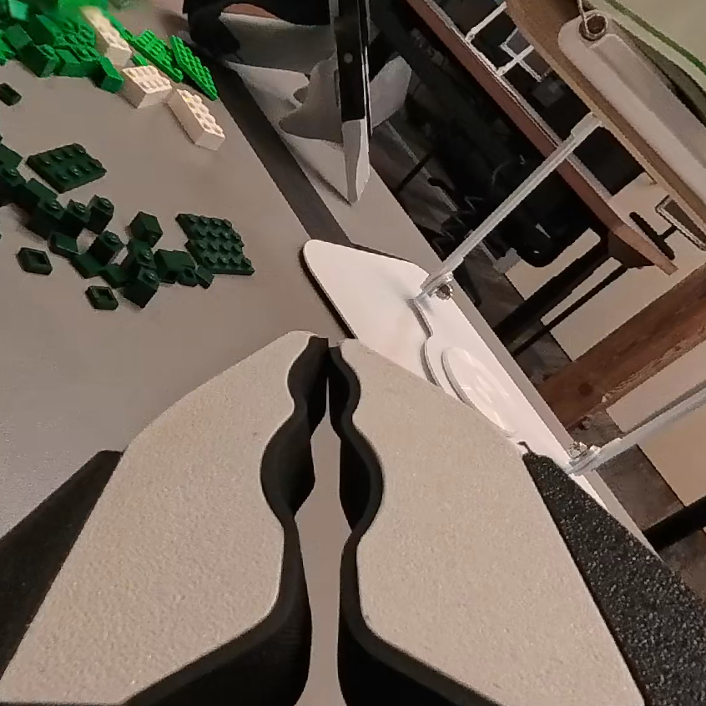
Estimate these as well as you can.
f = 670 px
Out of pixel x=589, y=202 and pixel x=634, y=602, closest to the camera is pixel x=634, y=602.
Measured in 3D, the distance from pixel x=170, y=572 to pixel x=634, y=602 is 5.2 cm.
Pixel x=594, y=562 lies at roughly 7.9 cm from the camera.
